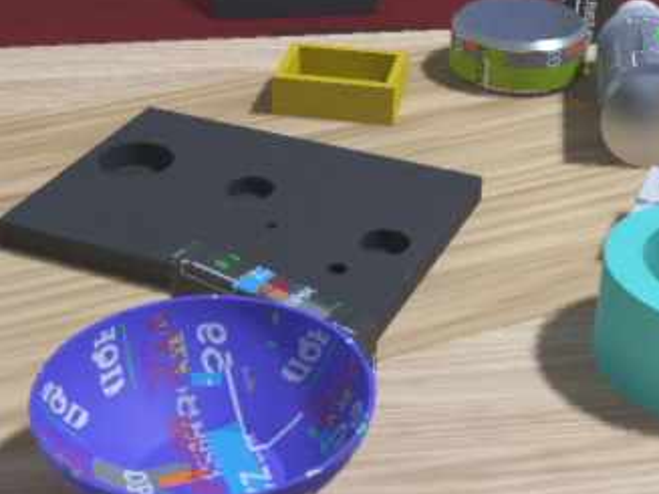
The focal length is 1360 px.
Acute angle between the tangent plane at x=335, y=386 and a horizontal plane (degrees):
56
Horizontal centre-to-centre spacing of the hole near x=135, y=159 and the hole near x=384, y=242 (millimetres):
152
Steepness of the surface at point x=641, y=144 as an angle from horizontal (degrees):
90
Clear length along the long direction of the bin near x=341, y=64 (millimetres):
60
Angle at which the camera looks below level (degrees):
31
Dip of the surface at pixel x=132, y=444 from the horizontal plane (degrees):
40
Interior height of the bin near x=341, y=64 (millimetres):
18
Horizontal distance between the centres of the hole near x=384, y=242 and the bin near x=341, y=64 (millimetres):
191
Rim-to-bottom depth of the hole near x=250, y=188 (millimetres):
9
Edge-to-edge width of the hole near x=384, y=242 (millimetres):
24
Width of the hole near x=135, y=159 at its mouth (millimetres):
40
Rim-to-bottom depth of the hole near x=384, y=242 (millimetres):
11
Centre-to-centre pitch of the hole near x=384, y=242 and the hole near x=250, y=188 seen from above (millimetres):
84
